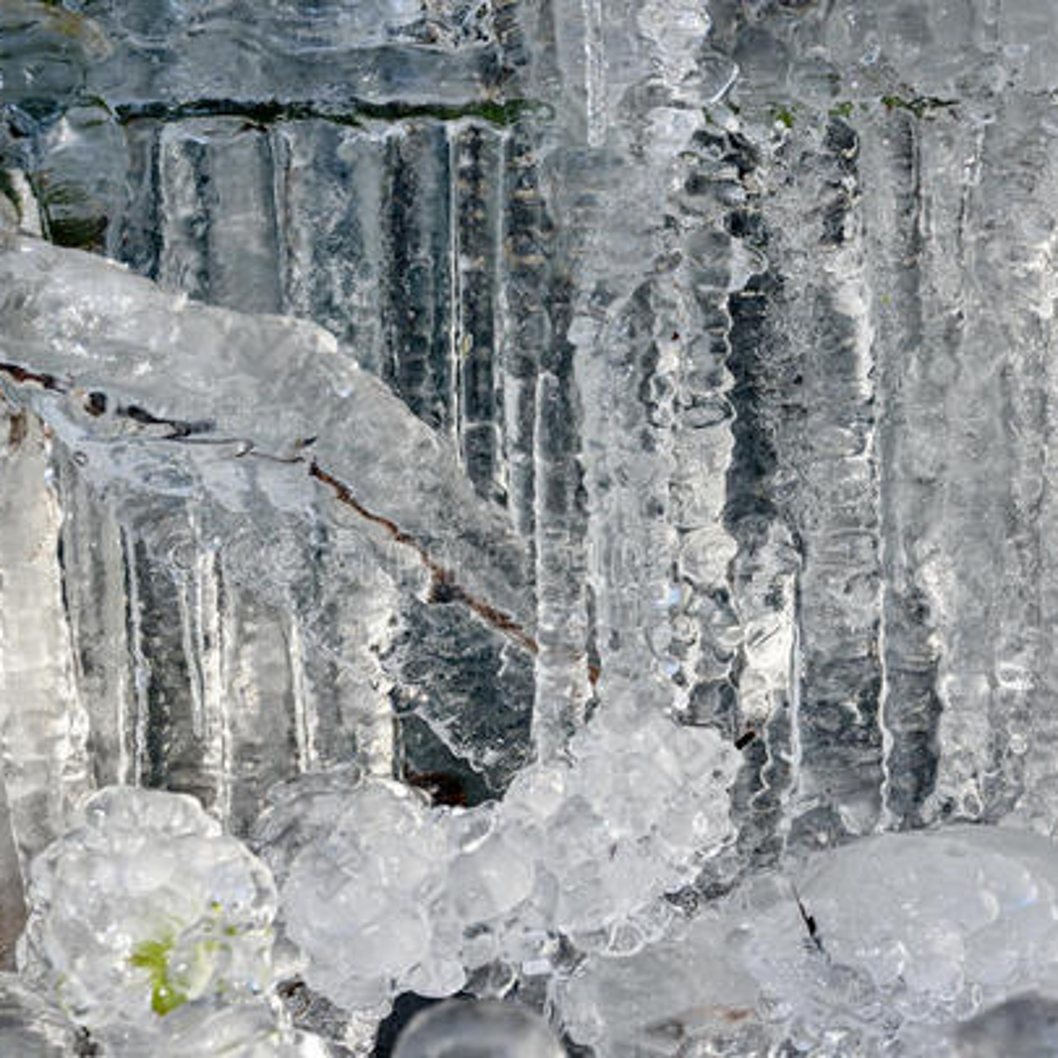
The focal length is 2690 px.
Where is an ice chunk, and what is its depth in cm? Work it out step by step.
Location: (495, 863)
Opposite edges: (286, 915), (724, 800)
Size in the image = √((724 − 286)² + (915 − 800)²) = 453 px
Real size ≈ 14.2 cm
Distance = focal length × real size ÷ size in the image = 2690 × 14.2 ÷ 453 = 84.3 cm
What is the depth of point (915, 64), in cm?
86.6
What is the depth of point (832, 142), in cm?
88.6
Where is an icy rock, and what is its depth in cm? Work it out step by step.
Location: (147, 910)
Opposite edges: (30, 915), (275, 907)
Size in the image = √((275 − 30)² + (915 − 907)²) = 245 px
Real size ≈ 7.3 cm
Distance = focal length × real size ÷ size in the image = 2690 × 7.3 ÷ 245 = 80.2 cm
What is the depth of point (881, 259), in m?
0.898
